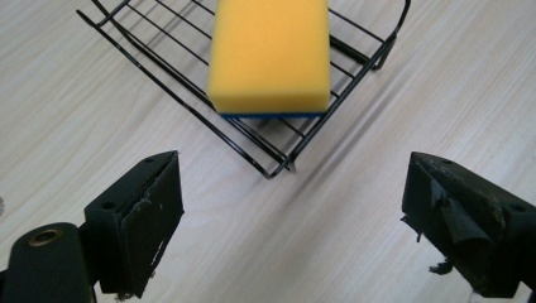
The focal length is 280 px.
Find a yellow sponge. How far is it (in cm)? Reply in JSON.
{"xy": [268, 70], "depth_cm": 15.0}
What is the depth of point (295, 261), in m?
0.18
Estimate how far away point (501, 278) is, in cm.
6.4
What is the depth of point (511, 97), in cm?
19.7
